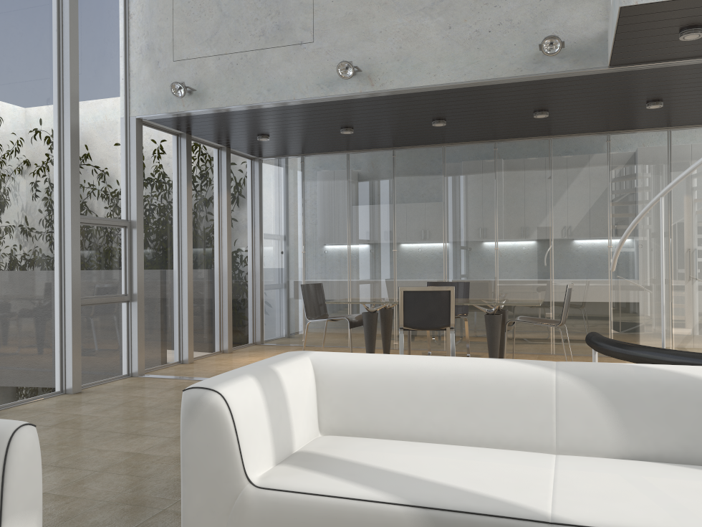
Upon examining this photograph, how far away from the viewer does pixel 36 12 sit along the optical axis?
5505 mm

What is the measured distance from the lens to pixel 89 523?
2817mm

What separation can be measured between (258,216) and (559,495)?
7524mm

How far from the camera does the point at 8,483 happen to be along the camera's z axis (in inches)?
66.4

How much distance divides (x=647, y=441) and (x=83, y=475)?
284 centimetres

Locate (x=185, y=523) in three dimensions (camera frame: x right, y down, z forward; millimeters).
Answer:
(-597, 938, 2296)

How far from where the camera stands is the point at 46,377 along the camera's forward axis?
18.3 feet

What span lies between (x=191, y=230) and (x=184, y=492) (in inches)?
217

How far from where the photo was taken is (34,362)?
17.9 feet

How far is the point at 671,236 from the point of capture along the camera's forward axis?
7446mm

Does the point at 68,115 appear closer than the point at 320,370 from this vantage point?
No

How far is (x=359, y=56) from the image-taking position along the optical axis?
5774 mm

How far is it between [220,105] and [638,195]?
193 inches

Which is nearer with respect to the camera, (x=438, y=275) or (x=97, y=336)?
(x=97, y=336)

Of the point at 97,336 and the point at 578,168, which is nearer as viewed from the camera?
the point at 97,336

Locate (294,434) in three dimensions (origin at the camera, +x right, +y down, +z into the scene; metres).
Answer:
(-0.23, 0.71, 2.63)

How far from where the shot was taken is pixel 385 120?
6.89 m

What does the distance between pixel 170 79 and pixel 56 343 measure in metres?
2.81

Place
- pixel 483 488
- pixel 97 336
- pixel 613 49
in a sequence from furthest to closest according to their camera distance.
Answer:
pixel 97 336 > pixel 613 49 > pixel 483 488

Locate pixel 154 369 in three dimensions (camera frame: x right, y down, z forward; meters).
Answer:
(-2.16, 1.17, 6.98)

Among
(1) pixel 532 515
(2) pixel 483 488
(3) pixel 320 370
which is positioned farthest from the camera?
(3) pixel 320 370

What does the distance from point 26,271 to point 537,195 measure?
5.75 m

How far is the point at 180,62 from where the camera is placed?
6.40 m
